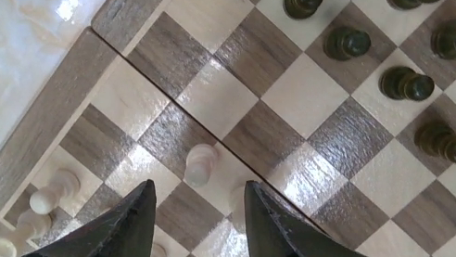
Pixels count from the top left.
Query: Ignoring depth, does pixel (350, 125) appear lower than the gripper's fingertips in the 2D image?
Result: No.
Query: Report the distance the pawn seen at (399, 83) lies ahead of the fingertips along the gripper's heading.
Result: About 3.5 centimeters along the axis.
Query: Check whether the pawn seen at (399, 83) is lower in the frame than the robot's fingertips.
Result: No.
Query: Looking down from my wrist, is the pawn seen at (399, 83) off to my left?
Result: No
